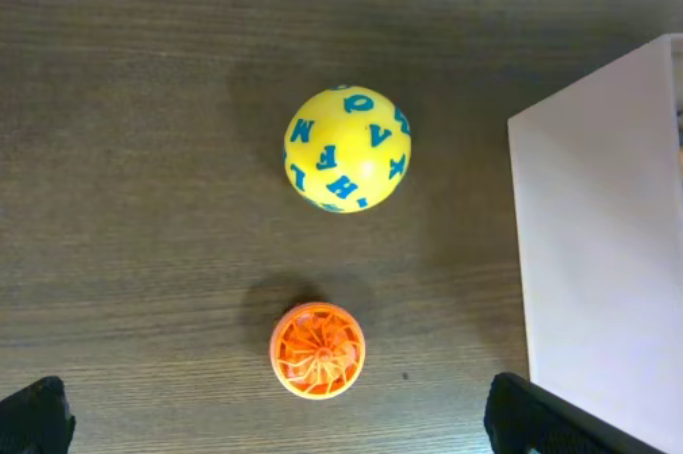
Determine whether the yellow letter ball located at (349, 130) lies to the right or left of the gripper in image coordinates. Right
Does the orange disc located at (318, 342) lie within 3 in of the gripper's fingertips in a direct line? Nope
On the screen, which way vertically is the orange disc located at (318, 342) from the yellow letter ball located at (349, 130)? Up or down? Down
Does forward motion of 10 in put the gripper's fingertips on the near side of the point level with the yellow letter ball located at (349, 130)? Nope
